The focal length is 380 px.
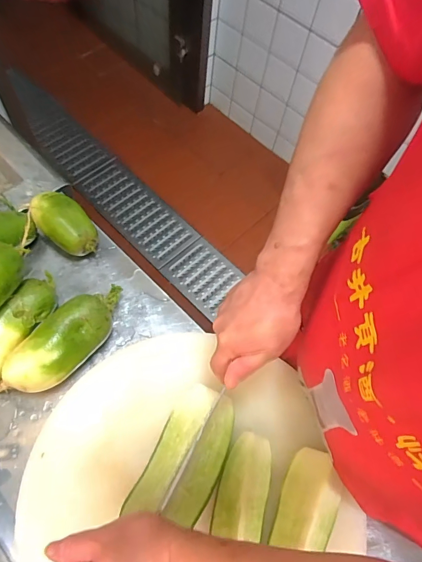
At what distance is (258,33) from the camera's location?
156.8 cm

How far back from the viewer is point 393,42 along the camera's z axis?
0.944 ft

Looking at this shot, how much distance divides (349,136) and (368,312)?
0.503 feet

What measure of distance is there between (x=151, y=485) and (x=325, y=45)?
1621mm

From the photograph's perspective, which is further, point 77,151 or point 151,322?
point 77,151

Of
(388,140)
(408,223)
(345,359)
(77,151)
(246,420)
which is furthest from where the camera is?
(77,151)

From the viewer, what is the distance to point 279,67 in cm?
153.7

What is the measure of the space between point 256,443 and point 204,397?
0.083 m

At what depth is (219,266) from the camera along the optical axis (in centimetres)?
156.0

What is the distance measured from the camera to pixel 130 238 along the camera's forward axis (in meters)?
1.605

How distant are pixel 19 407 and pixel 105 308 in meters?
0.190

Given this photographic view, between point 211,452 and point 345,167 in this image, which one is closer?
point 345,167

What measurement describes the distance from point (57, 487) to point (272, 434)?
27.7 centimetres

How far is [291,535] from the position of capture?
41.9 centimetres

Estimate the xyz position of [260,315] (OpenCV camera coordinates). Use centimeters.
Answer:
(4.9, 3.5, 37.7)

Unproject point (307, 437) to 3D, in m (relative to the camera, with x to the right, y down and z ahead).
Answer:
(0.124, 0.204, 0.485)

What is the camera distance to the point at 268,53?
61.69 inches

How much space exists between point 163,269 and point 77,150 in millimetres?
801

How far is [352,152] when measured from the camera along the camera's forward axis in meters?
0.333

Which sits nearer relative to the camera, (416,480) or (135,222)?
(416,480)

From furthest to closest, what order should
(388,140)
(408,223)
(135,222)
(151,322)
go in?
(135,222) → (151,322) → (388,140) → (408,223)

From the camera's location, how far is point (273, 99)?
1.641 m

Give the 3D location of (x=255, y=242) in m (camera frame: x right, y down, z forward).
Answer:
(0.188, -0.161, 1.620)
